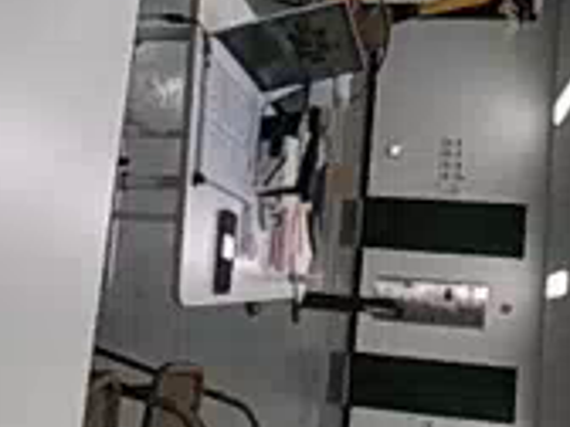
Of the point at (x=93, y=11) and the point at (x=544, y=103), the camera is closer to the point at (x=93, y=11).
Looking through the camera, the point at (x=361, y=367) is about 10.24 m away.
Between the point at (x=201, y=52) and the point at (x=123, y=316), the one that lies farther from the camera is the point at (x=123, y=316).
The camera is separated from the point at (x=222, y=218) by 1.35 m.
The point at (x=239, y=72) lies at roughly 1.39 m from the camera.
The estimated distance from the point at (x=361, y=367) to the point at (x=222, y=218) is 9.22 m.
